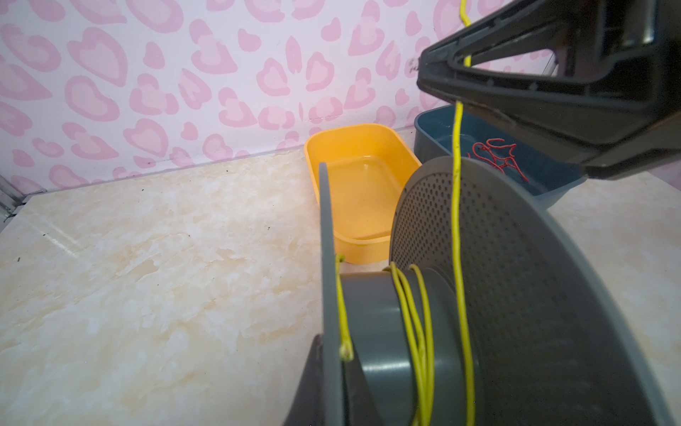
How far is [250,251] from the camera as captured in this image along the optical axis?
1.147 feet

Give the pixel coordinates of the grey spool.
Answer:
(515,294)

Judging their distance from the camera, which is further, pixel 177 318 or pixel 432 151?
pixel 432 151

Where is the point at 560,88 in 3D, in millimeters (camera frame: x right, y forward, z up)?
(83, 86, 42)

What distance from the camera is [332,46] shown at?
44.1 centimetres

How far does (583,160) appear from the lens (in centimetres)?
10.0

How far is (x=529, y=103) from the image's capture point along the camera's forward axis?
0.091 m

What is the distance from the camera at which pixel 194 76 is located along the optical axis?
0.422 metres

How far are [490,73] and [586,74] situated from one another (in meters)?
0.030

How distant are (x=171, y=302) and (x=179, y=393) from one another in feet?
0.337

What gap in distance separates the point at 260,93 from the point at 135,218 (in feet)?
0.994

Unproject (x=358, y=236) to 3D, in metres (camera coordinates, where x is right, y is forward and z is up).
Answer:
(0.040, 0.353, -0.032)

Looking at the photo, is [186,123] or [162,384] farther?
[186,123]

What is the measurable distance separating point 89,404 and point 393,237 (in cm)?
33.9

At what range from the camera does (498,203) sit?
0.089 m

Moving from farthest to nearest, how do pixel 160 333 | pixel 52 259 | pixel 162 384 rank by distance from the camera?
pixel 52 259 > pixel 160 333 > pixel 162 384

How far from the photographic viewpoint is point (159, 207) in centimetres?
41.9

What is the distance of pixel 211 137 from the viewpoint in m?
0.497
